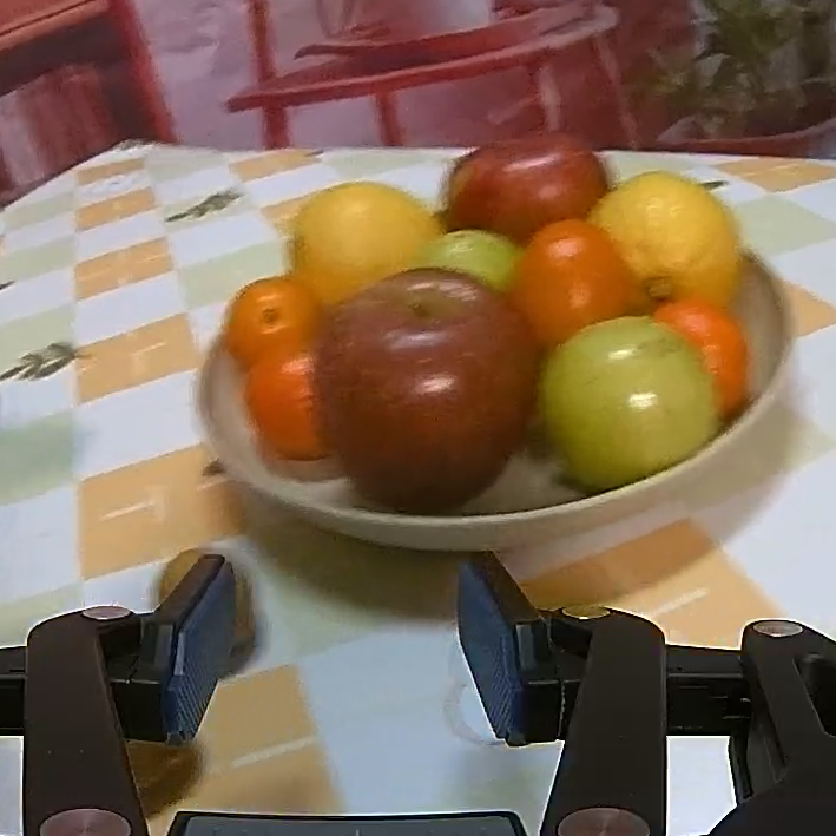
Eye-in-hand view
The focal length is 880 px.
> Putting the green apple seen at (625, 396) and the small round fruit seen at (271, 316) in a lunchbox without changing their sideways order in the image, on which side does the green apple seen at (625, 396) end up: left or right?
right
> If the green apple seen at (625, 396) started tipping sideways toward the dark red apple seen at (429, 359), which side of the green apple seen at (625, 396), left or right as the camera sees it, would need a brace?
left
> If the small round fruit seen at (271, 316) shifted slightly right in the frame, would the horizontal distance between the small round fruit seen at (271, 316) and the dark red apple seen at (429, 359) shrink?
yes
